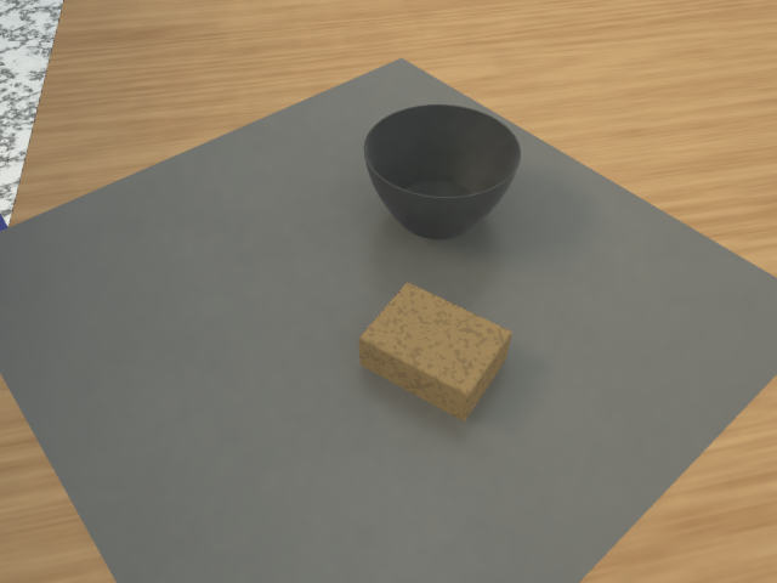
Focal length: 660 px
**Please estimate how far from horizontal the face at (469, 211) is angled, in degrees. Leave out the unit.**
74

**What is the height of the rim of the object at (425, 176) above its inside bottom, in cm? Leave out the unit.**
4.6

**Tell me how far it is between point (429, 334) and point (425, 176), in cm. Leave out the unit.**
14.9

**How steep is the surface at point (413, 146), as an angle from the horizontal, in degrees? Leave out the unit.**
67

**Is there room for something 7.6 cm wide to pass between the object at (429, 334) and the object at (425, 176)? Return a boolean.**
false

